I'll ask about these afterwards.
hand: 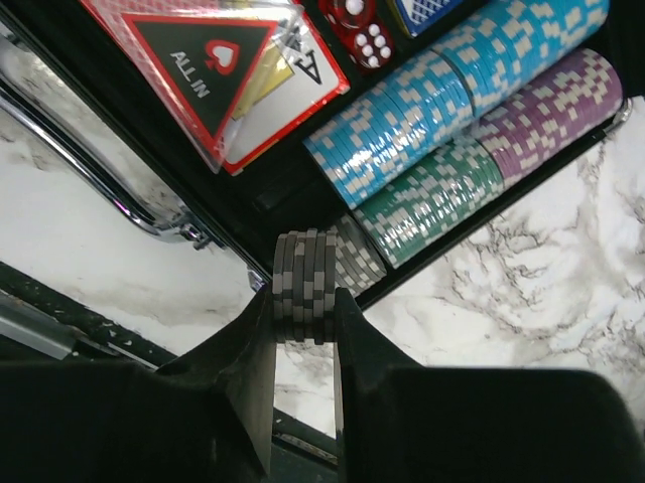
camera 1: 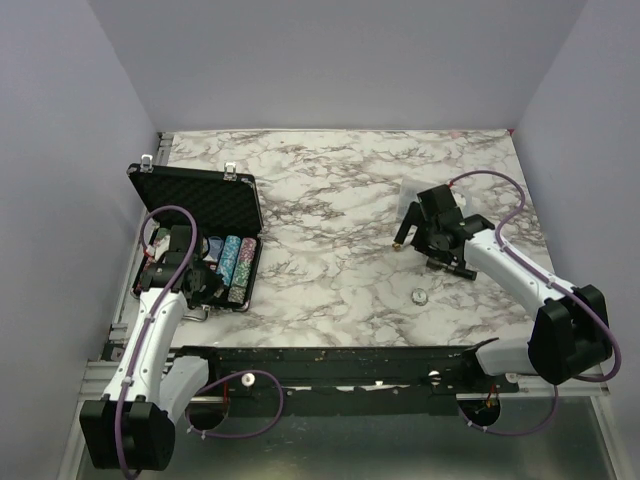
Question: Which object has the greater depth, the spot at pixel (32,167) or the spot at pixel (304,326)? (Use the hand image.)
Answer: spot at pixel (32,167)

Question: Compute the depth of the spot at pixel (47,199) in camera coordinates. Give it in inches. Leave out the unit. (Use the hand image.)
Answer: 7.3

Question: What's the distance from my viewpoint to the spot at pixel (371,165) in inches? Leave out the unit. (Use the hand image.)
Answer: 6.6

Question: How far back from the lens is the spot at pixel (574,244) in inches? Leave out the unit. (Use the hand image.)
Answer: 11.4

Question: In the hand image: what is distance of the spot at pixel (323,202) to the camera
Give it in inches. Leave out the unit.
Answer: 7.8

